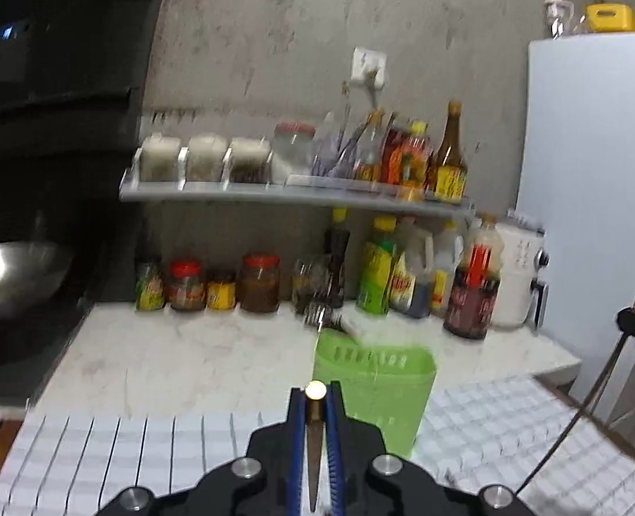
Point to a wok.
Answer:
(2, 274)

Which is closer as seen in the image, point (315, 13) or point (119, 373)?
point (119, 373)

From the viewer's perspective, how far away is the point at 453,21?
2.693 ft

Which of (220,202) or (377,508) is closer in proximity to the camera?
(377,508)

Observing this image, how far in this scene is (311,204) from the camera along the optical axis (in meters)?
0.842

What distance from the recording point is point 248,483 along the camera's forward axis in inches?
2.63

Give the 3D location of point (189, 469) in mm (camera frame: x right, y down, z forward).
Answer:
(-147, 234, 333)

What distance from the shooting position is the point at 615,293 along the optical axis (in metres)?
0.660

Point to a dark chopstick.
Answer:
(314, 461)

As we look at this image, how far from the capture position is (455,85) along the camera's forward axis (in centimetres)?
87.7

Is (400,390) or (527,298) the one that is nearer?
(400,390)

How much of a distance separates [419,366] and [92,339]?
0.603 metres

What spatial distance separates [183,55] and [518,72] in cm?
98.5

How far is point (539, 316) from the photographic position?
820 mm

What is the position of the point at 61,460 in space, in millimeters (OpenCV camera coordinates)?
(-308, 226, 291)

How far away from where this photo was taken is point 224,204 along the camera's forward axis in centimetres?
78.6

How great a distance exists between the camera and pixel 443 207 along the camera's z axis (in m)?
0.810

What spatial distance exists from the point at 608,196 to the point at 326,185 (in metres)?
0.731

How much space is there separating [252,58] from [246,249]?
0.457 m

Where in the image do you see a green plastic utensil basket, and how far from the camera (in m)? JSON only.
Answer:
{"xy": [371, 391], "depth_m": 0.361}

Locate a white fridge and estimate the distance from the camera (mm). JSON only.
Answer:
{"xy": [602, 182], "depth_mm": 702}
